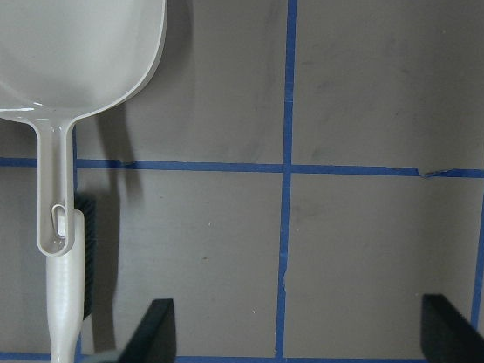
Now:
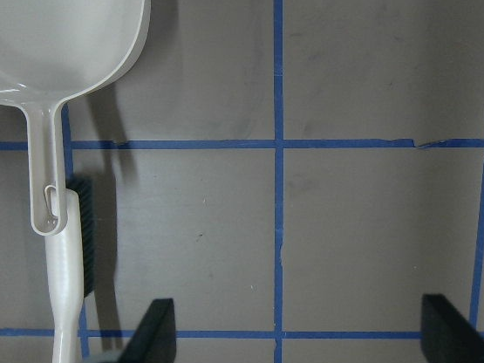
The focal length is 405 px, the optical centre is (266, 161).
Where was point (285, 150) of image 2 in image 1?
[293, 175]
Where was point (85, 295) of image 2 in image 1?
[84, 318]
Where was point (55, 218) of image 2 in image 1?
[62, 238]
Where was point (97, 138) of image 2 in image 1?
[103, 157]
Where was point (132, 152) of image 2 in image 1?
[140, 172]
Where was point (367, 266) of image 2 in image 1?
[370, 292]
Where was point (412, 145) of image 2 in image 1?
[417, 174]
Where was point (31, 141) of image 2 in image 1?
[41, 159]
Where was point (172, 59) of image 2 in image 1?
[184, 82]
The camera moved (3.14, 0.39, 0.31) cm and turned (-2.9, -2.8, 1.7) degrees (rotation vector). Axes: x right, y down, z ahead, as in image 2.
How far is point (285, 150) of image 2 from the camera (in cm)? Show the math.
Same point in image 1: (293, 175)
Lens distortion: small
Without the rotation = (293, 175) rotated by (2.9, 2.8, -1.7) degrees = (313, 153)
Parallax in x = 313 − 285 = 28 px
Pixels from centre = 313 − 266 = 47 px
Depth = (focal length × move right − pixels from centre × move ahead) / parallax = (405 × 3.14 − 47 × 0.31) / 28 = (1271.7 − 14.57) / 28 = 1257.13 / 28 = 44.9 cm
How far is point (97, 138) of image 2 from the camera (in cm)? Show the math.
Same point in image 1: (103, 157)
Lens distortion: small
Without the rotation = (103, 157) rotated by (2.9, 2.8, -1.7) degrees = (125, 141)
Parallax in x = 125 − 97 = 28 px
Pixels from centre = 125 − 266 = -141 px
Depth = (focal length × move right − pixels from centre × move ahead) / parallax = (405 × 3.14 − (-141) × 0.31) / 28 = (1271.7 − (-43.71)) / 28 = 1315.41 / 28 = 47.0 cm
